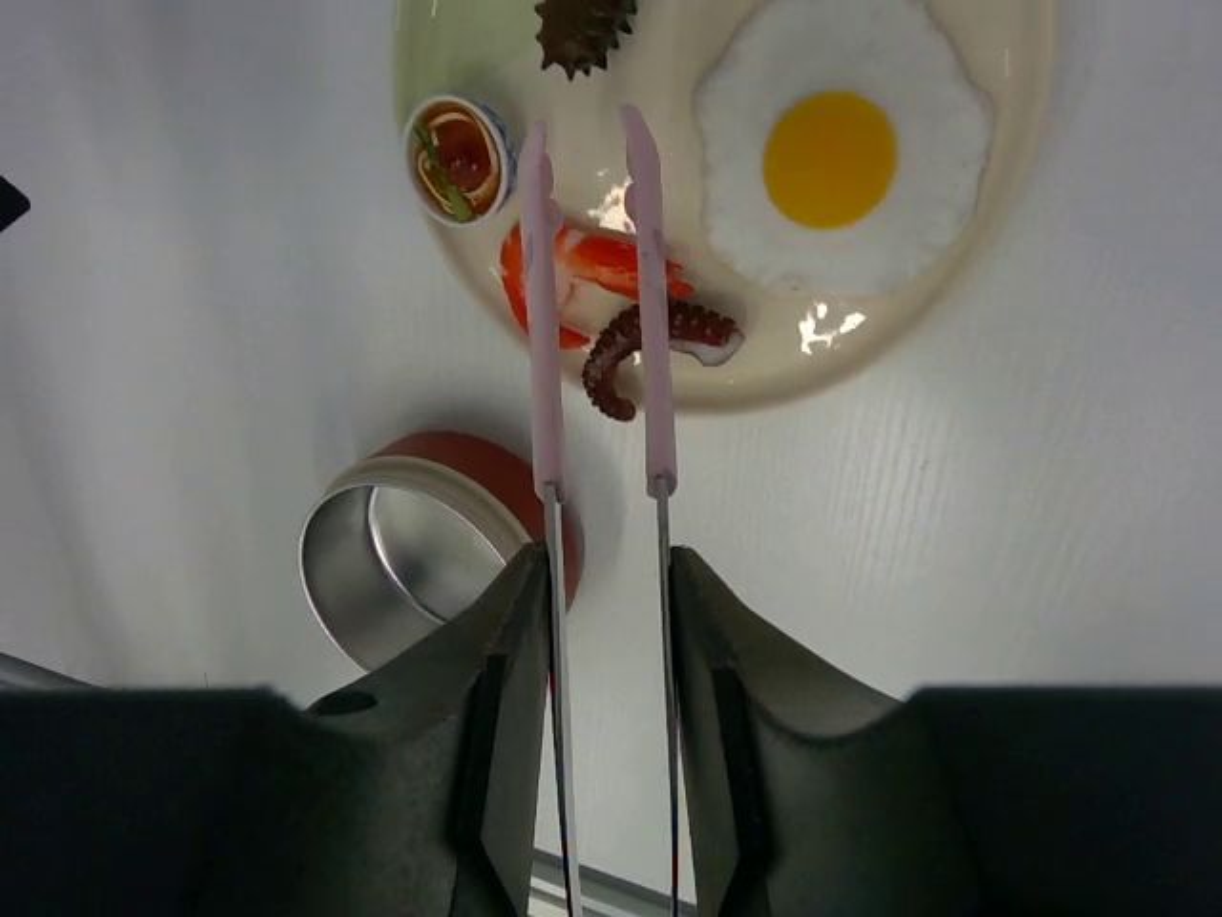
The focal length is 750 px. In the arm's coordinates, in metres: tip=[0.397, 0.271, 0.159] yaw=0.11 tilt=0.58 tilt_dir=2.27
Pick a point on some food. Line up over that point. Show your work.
Food: pixel (846, 125)
Going straight down, the gripper lands at: (747, 379)
Gap right in the picture ≈ 0.026 m
Gap up in the picture ≈ 0.085 m
Picture right, in the arm's axes = (cos(yaw), sin(yaw)) = (cos(0.11), sin(0.11)) = (0.994, 0.110)
Picture up, in the arm's axes = (-sin(yaw), cos(yaw)) = (-0.110, 0.994)
Move = gap right × picture right + gap up × picture up = 0.026 × (0.994, 0.110) + 0.085 × (-0.110, 0.994) = (0.016, 0.087) m
New position = tip + move = (0.397, 0.271) + (0.016, 0.087) = (0.413, 0.358) m
Distance to move = √(0.016² + 0.087²) = 0.088 m
Lined up before moving (within 0.02 m)? 0.088 ≥ 0.02, so no
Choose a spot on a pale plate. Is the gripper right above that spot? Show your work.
Pale plate: pixel (472, 48)
Going straight down, the gripper lands at: (747, 379)
Gap right in the picture ≈ -0.101 m
Gap up in the picture ≈ 0.111 m
Picture right, in the arm's axes = (cos(yaw), sin(yaw)) = (cos(0.11), sin(0.11)) = (0.994, 0.110)
Picture up, in the arm's axes = (-sin(yaw), cos(yaw)) = (-0.110, 0.994)
Move = gap right × picture right + gap up × picture up = -0.101 × (0.994, 0.110) + 0.111 × (-0.110, 0.994) = (-0.113, 0.099) m
New position = tip + move = (0.397, 0.271) + (-0.113, 0.099) = (0.284, 0.370) m
Distance to move = √((-0.113)² + 0.099²) = 0.150 m
Lined up (within 0.02 m)? 0.150 ≥ 0.02, so no
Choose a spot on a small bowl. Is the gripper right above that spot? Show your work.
Small bowl: pixel (451, 113)
Going straight down, the gripper lands at: (747, 379)
Gap right in the picture ≈ -0.100 m
Gap up in the picture ≈ 0.089 m
Picture right, in the arm's axes = (cos(yaw), sin(yaw)) = (cos(0.11), sin(0.11)) = (0.994, 0.110)
Picture up, in the arm's axes = (-sin(yaw), cos(yaw)) = (-0.110, 0.994)
Move = gap right × picture right + gap up × picture up = -0.100 × (0.994, 0.110) + 0.089 × (-0.110, 0.994) = (-0.109, 0.077) m
New position = tip + move = (0.397, 0.271) + (-0.109, 0.077) = (0.288, 0.348) m
Distance to move = √((-0.109)² + 0.077²) = 0.133 m
Lined up (within 0.02 m)? 0.133 ≥ 0.02, so no
